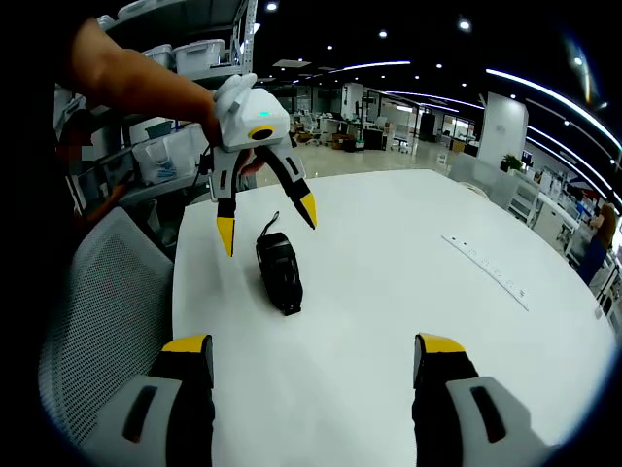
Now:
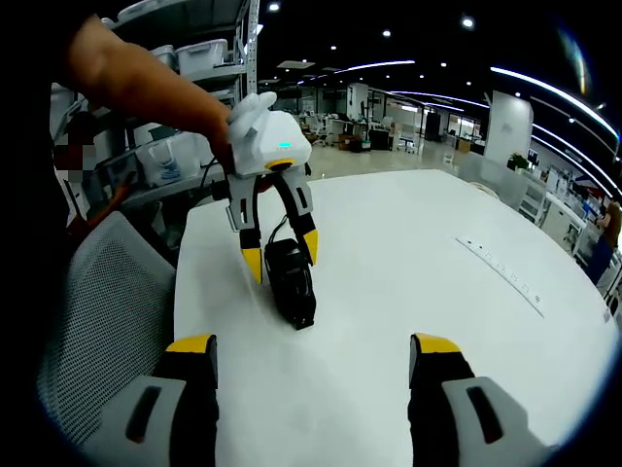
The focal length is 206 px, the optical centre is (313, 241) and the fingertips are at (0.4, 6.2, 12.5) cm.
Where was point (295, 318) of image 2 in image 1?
[283, 305]
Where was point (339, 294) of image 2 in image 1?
[328, 289]
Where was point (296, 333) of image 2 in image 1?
[286, 321]
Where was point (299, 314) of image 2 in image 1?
[288, 301]
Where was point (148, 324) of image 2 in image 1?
[148, 316]
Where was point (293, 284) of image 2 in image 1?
[282, 272]
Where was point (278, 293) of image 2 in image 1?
[268, 281]
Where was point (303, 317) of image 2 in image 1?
[291, 304]
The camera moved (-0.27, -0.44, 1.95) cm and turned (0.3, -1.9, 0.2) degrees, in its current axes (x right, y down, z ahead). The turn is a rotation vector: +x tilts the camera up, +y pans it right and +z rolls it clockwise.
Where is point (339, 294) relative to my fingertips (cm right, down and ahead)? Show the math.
Match in image 1: (328, 289)
Lens distortion: small
Corrected for the turn = (328, 289) rotated by (-0.3, 1.9, -0.2) degrees = (335, 290)
Disparity in x = 335 - 339 = -4 px, too small to triangulate
Depth by eye ~ 28.7 cm
Right of the camera ~ 3.8 cm
Down from the camera ~ 7.6 cm
From the fingertips = (right, down, depth) - fingertips = (3.8, 7.6, 28.7) - (0.4, 6.2, 12.5) = (3.4, 1.4, 16.2) cm
Between the fingers? no
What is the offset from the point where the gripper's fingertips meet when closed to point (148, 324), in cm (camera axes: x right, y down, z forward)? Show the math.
Match in image 1: (148, 316)
Lens distortion: too large to triangulate
Depth by eye ~ 20.7 cm
Right of the camera ~ -23.8 cm
Down from the camera ~ 12.0 cm
From the fingertips = (right, down, depth) - fingertips = (-23.8, 12.0, 20.7) - (0.4, 6.2, 12.5) = (-24.2, 5.8, 8.2) cm
Between the fingers? no
